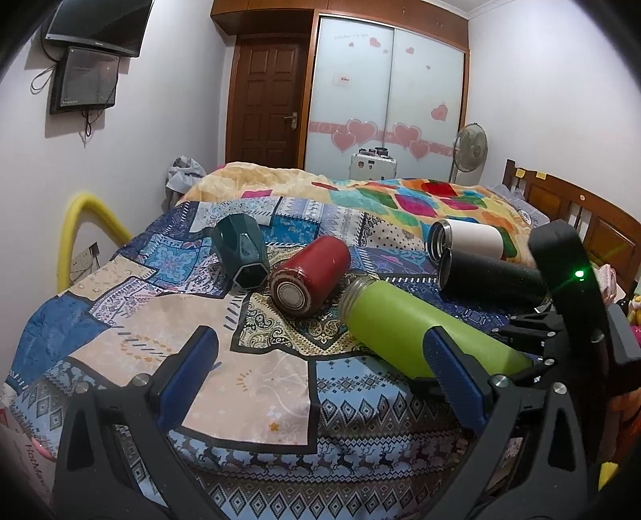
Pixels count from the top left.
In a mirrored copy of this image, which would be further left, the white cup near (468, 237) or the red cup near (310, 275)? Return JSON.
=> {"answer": "the white cup"}
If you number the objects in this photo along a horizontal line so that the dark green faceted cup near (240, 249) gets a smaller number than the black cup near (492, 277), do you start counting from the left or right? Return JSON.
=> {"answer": "left"}
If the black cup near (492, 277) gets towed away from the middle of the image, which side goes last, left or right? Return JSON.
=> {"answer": "left"}
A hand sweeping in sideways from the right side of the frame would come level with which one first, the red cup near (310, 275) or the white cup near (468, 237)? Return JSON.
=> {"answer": "the white cup"}
